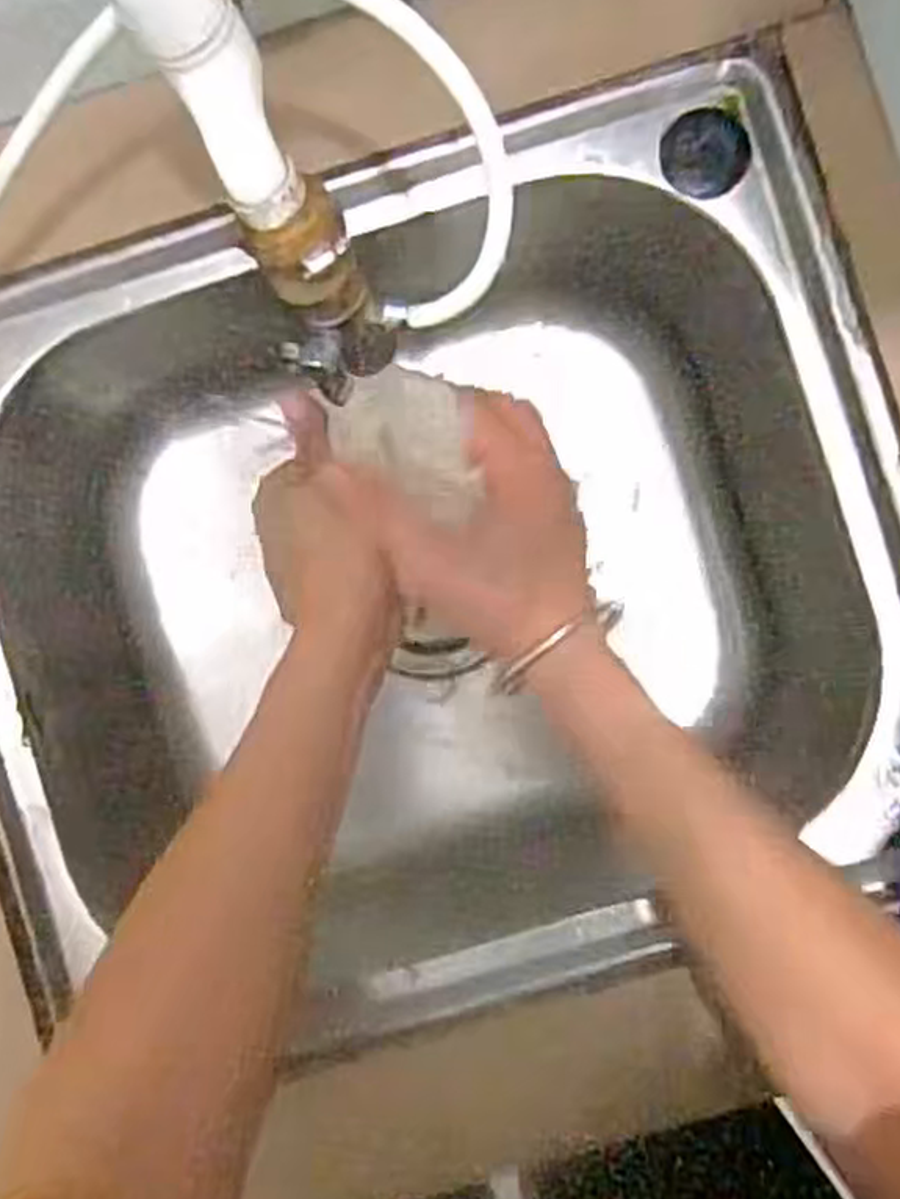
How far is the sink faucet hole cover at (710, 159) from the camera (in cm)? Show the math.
Edges: (705, 105), (704, 201)
Real size ≈ 4.3 cm
Apparent size = √((705 - 704)² + (201 - 105)²) = 96 px
Focal length ≈ 1080 px
Depth = focal length · real size / apparent size = 1080 · 4.3 / 96 = 48.4 cm
